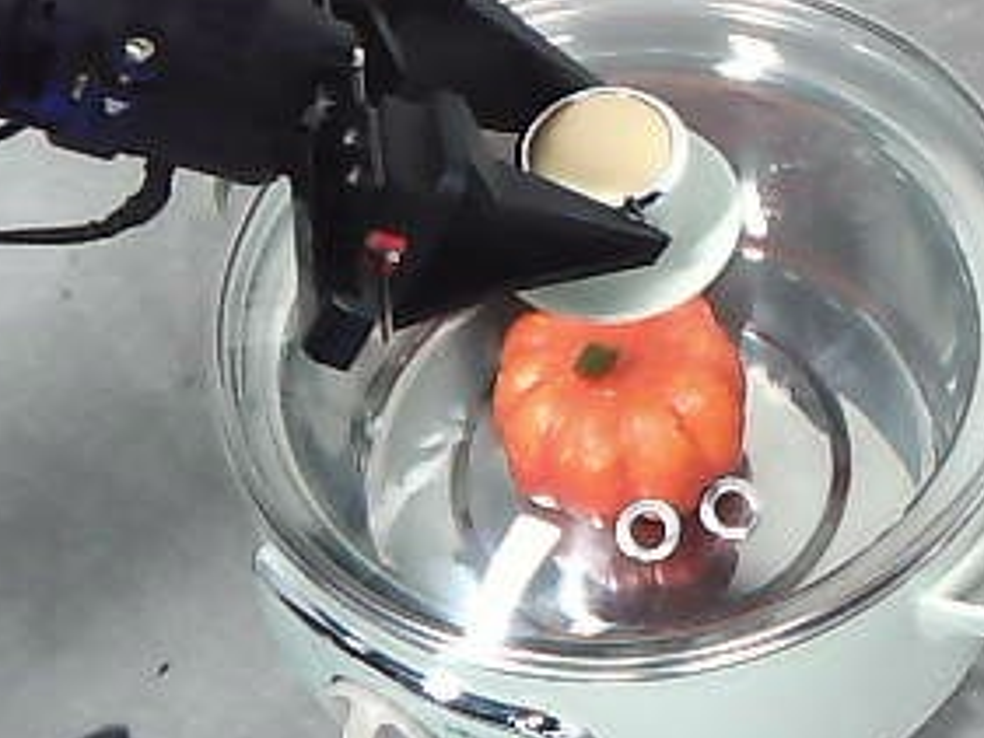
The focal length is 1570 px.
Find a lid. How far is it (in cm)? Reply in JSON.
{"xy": [877, 299], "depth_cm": 52.9}
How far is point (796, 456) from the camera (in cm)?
55.5
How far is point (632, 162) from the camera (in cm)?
40.0
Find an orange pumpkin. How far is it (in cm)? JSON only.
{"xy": [614, 417], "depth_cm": 46.8}
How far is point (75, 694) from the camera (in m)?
0.547
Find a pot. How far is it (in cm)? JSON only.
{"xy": [551, 680], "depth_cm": 39.4}
